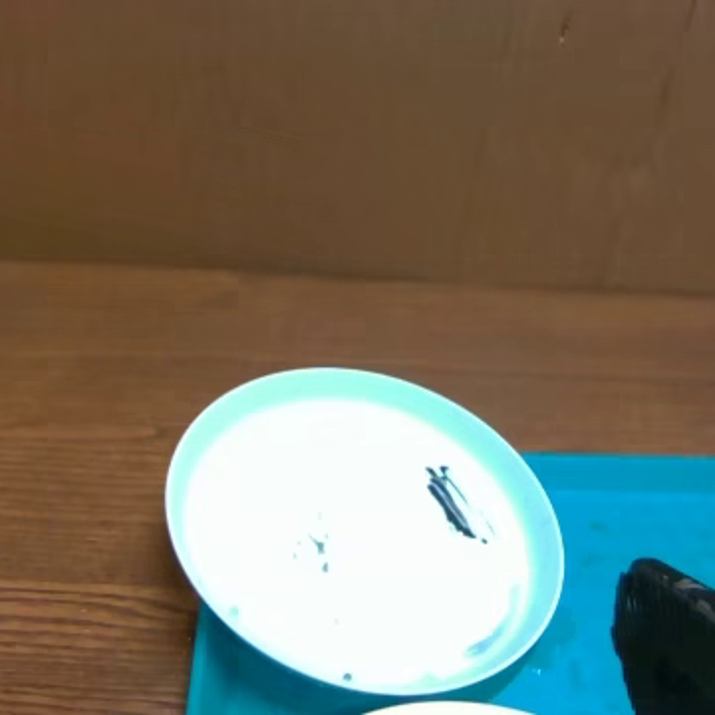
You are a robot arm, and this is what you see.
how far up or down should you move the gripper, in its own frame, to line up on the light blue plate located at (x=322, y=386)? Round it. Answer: down by 4 inches
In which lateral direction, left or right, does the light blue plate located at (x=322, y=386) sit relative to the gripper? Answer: right
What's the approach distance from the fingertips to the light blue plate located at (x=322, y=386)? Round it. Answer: 10 inches
